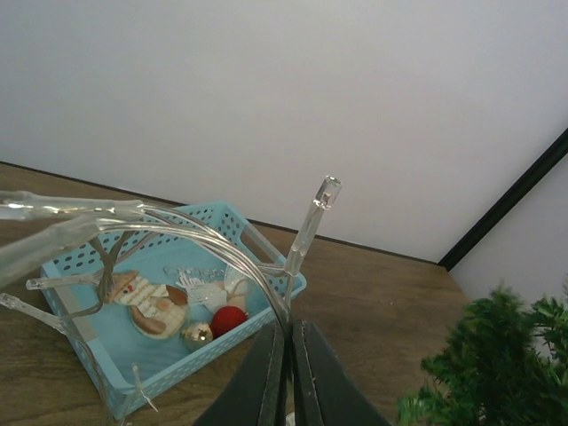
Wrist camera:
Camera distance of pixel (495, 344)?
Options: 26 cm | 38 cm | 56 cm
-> 26 cm
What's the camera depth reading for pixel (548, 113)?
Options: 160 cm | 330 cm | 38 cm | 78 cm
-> 78 cm
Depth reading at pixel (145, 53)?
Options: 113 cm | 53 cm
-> 53 cm
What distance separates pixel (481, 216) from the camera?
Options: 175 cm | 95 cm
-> 95 cm
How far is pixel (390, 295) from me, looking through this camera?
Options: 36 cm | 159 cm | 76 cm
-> 76 cm
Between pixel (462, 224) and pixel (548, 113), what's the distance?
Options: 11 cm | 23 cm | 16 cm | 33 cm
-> 33 cm
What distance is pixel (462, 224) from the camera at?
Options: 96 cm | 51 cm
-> 96 cm
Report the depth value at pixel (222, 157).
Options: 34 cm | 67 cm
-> 67 cm
